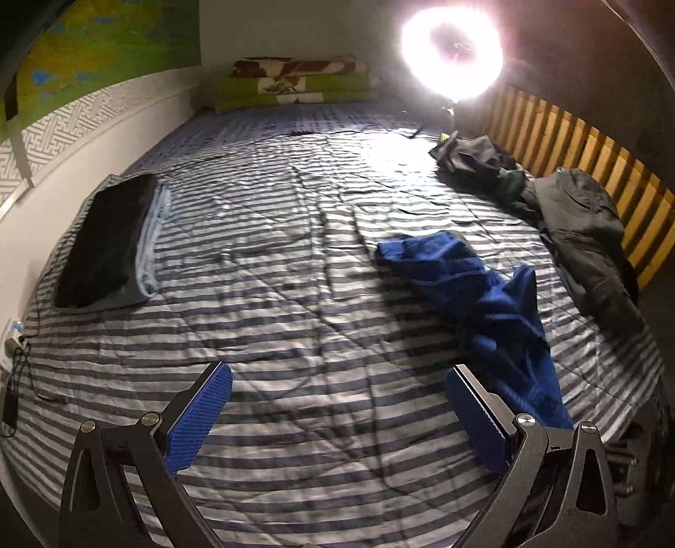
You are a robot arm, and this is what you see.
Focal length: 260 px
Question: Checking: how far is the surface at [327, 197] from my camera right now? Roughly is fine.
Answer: It's about 43 cm away.

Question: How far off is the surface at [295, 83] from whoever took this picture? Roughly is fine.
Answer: I'd estimate 102 cm.

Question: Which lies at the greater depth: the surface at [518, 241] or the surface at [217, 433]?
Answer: The surface at [518, 241], I'd say.

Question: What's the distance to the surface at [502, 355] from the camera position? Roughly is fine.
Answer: Looks like 20 cm.

